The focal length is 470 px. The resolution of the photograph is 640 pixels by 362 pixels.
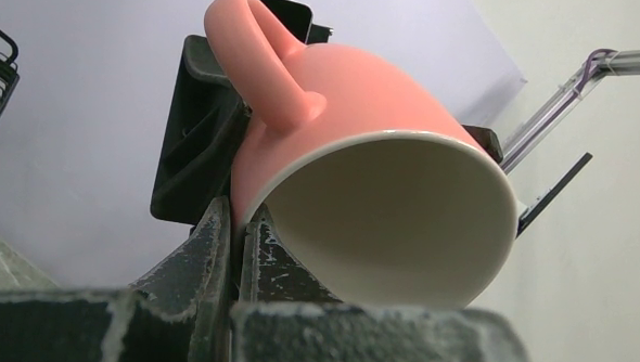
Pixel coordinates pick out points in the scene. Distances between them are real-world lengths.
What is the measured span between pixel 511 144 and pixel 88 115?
74.5 centimetres

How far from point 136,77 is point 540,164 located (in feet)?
2.861

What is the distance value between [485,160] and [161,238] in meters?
0.752

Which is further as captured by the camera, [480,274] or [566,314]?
[566,314]

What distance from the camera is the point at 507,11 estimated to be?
940mm

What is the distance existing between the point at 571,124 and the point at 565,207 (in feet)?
0.636

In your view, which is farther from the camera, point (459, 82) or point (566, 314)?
point (566, 314)

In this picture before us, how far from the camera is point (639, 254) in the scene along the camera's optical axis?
123.9 cm

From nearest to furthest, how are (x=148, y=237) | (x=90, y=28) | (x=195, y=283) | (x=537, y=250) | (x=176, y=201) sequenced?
1. (x=195, y=283)
2. (x=176, y=201)
3. (x=90, y=28)
4. (x=148, y=237)
5. (x=537, y=250)

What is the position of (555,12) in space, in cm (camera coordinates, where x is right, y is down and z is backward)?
(46.8, -33.9, -97.4)

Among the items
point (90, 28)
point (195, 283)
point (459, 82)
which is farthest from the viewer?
point (459, 82)

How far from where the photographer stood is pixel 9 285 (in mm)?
622

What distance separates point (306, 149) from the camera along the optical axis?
0.371 feet

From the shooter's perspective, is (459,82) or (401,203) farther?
(459,82)

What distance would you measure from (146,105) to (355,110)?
699 millimetres

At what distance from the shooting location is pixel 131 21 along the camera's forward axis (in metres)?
0.711

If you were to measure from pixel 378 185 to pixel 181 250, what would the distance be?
9.4cm

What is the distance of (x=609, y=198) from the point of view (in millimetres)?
1173

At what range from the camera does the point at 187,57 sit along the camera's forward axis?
216mm

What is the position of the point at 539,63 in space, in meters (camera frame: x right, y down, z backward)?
(0.440, -0.240, -0.989)

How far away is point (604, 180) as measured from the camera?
115.5 cm

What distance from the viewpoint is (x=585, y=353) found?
50.05 inches

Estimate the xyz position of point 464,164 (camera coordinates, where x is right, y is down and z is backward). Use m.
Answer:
(0.043, -0.005, -0.147)
